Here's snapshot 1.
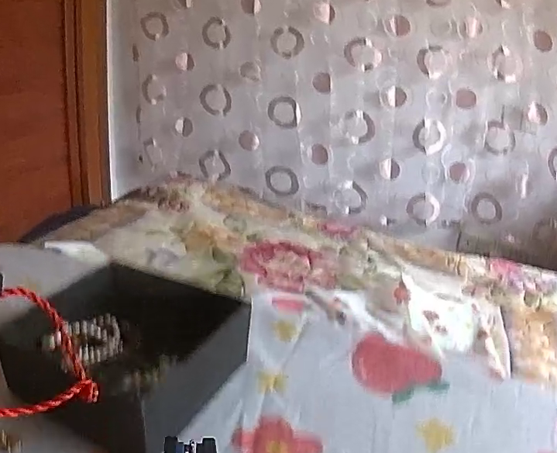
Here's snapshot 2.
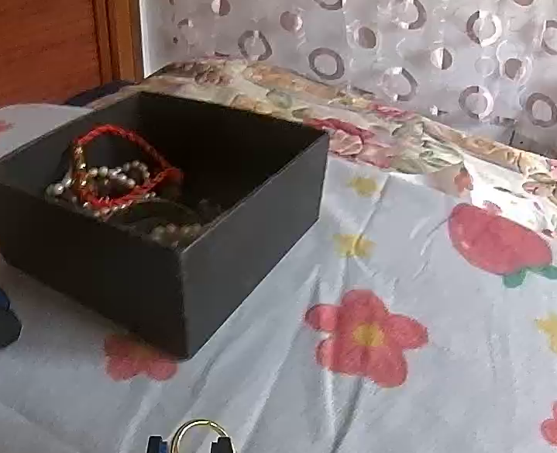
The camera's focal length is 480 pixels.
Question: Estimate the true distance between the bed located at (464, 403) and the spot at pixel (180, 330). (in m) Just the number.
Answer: 0.121

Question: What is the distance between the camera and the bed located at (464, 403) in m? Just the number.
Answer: 0.180

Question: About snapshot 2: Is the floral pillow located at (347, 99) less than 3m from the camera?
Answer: Yes.

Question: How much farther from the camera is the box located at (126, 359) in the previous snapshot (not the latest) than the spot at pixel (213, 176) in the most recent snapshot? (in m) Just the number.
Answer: 0.043

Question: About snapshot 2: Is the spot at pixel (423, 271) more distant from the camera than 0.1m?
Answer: Yes.

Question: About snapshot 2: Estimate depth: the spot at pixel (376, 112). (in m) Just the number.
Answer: 1.286

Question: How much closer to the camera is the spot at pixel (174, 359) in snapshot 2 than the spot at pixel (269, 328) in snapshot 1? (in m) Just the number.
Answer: 0.216

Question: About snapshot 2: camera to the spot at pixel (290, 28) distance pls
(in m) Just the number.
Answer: 1.991

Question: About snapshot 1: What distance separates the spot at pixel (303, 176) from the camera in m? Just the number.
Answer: 2.188

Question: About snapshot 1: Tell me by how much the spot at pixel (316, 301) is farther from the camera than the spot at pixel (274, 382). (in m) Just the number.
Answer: 0.671

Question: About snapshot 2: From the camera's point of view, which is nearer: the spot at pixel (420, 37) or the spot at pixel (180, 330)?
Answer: spot at pixel (180, 330)

